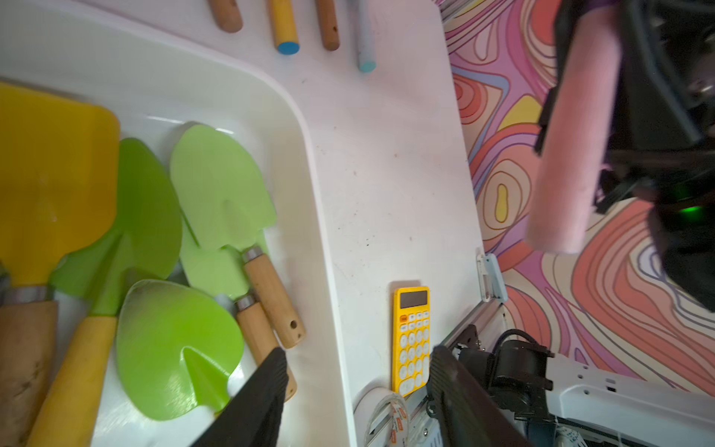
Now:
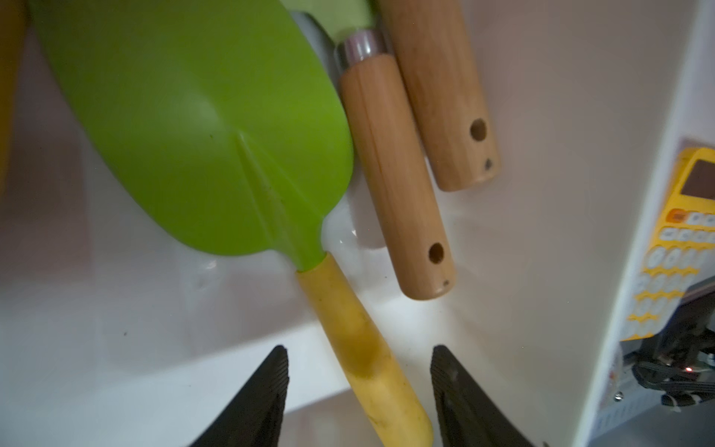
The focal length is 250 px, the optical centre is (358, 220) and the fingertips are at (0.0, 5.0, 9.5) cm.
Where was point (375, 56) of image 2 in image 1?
[251, 305]
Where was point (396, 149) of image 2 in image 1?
[263, 339]
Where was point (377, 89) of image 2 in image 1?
[253, 318]
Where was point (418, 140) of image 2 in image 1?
[272, 331]
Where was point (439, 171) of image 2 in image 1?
[282, 341]
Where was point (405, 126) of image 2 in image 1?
[266, 329]
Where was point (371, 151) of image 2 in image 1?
[252, 341]
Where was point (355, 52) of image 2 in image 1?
[242, 305]
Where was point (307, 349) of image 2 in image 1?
out of view
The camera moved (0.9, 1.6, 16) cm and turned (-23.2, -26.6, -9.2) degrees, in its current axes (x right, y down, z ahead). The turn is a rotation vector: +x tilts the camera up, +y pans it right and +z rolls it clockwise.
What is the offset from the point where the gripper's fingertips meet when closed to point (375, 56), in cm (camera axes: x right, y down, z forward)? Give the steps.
Same point in image 1: (251, 305)
Lens distortion: small, but non-square pixels can throw off triangulation
Depth ≈ 7.8 cm
Right of the camera ≈ 0.6 cm
Down from the camera ≈ -4.8 cm
Offset = (right, down, depth) − fingertips = (0.6, -4.8, 7.8) − (0.0, 5.0, 9.5) = (0.6, -9.8, -1.7) cm
Between the fingers? no
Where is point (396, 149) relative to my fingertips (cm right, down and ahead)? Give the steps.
Same point in image 1: (263, 339)
Lens distortion: small, but non-square pixels can throw off triangulation
Depth ≈ 8.1 cm
Right of the camera = (x − centre x) × depth ÷ focal length = (396 − 358) × 8.1 ÷ 250 = 1.2 cm
Down from the camera = (y − centre y) × depth ÷ focal length = (149 − 220) × 8.1 ÷ 250 = -2.3 cm
Offset = (right, down, depth) − fingertips = (1.2, -2.3, 8.1) − (0.0, 5.0, 9.5) = (1.2, -7.3, -1.4) cm
Between the fingers? no
